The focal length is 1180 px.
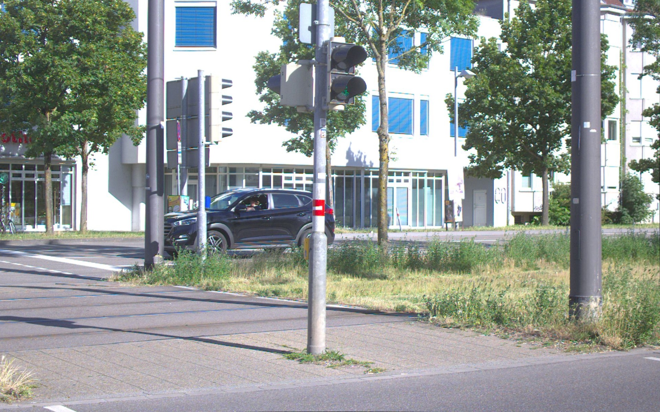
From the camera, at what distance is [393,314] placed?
46.4ft

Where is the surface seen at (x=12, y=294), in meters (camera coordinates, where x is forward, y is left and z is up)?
(17.01, 4.55, -1.33)

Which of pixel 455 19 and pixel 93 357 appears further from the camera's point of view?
pixel 455 19

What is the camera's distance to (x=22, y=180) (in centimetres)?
4916

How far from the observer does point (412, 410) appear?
8.30m

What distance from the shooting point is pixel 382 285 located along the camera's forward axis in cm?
1846

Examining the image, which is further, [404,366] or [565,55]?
[565,55]

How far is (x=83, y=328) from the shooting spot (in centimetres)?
1257

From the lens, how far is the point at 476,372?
10.2m

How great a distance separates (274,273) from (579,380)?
10120 millimetres

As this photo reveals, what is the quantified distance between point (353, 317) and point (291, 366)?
3.72m

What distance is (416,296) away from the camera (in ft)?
54.0

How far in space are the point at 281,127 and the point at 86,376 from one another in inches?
1655

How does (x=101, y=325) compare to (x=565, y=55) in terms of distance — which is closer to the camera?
(x=101, y=325)

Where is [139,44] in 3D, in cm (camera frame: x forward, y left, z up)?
(4429, 709, 588)

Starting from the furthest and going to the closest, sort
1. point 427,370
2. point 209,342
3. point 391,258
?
point 391,258 > point 209,342 > point 427,370

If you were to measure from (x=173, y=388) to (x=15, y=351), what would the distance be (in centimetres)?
229

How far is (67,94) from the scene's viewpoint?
117 feet

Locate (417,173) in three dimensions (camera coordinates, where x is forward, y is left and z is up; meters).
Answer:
(64.86, -4.93, 1.55)

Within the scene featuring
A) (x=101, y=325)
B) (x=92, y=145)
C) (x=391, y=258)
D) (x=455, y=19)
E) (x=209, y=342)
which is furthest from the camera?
(x=92, y=145)

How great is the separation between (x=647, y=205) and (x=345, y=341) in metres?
61.3

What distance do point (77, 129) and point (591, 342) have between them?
26257 millimetres

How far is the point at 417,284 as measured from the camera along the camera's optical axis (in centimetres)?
1784
